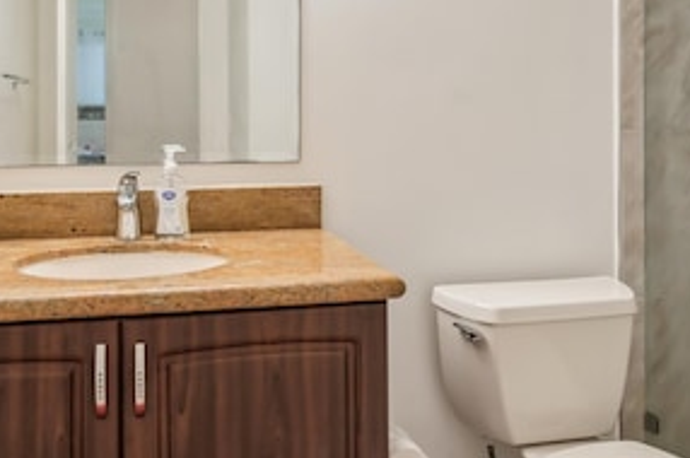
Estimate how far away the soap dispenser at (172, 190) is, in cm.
174.6
